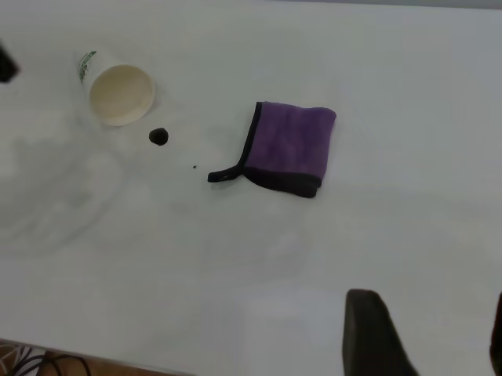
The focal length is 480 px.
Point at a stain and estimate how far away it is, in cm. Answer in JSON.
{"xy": [158, 136], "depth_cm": 63.7}
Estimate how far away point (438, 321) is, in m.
0.47
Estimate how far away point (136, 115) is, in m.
0.66
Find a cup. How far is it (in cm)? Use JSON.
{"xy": [118, 92], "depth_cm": 65.9}
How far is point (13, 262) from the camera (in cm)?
55.4
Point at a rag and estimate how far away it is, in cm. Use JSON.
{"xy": [289, 148], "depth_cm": 58.9}
